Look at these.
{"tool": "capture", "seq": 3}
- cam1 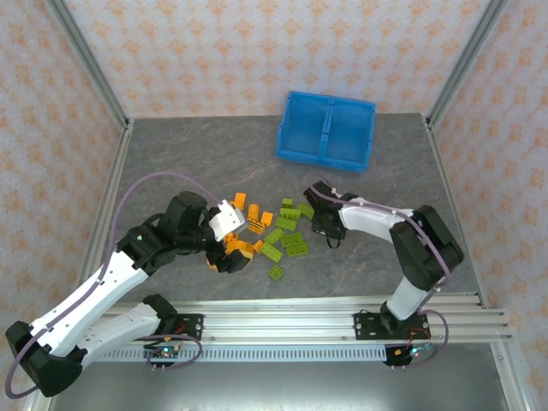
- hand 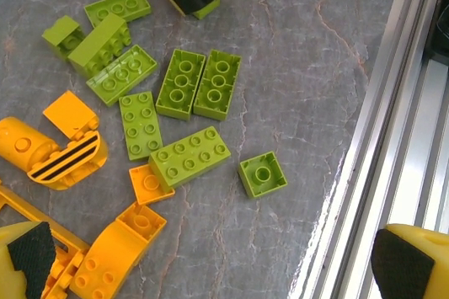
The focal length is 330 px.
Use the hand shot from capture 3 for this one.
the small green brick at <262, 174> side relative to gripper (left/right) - Right.
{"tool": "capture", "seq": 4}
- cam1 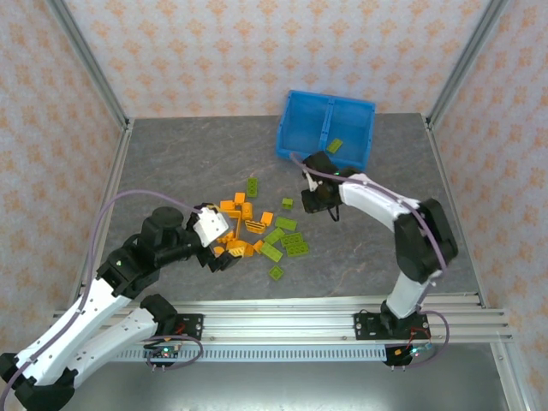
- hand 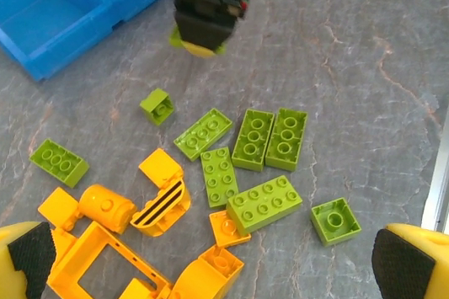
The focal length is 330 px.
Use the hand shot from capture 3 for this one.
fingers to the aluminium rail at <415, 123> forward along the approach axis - 23.0 cm.
